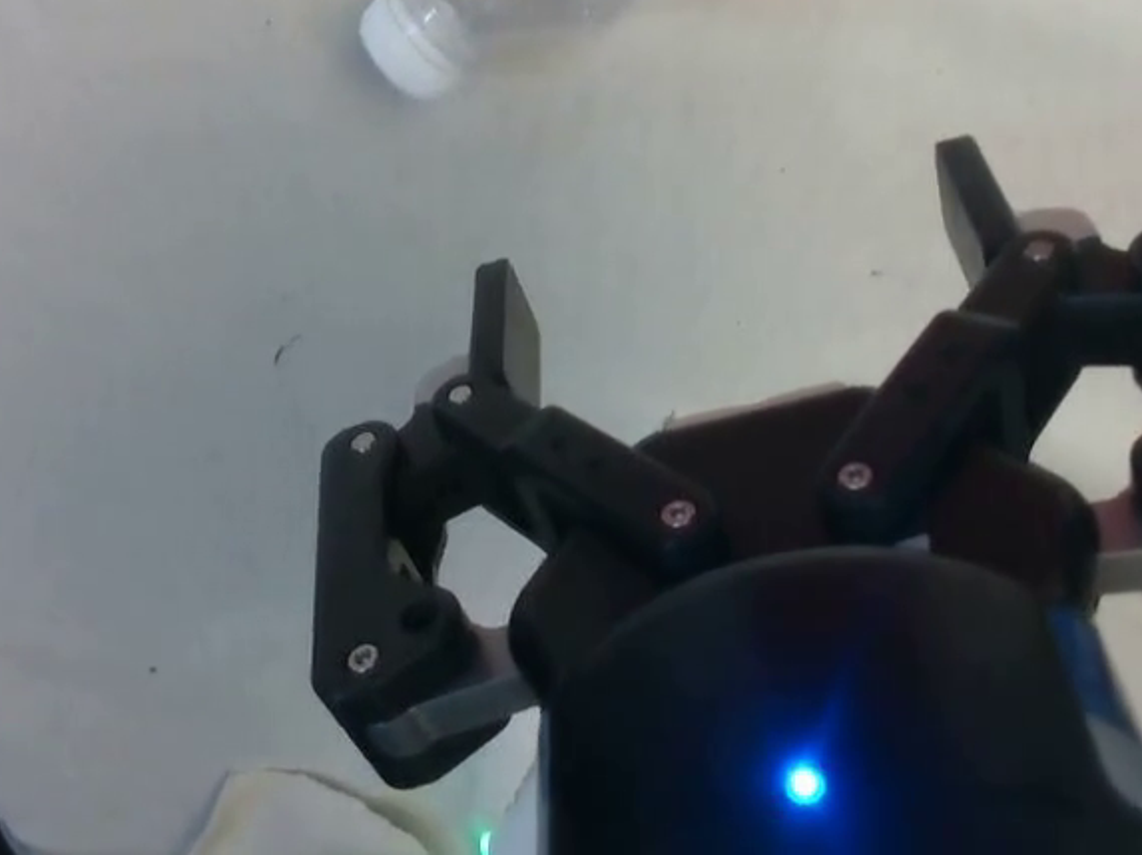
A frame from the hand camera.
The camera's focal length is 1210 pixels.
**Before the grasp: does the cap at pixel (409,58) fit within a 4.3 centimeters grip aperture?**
Yep

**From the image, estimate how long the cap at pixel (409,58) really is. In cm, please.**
3.1 centimeters

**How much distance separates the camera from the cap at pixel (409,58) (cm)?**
34.2 centimeters

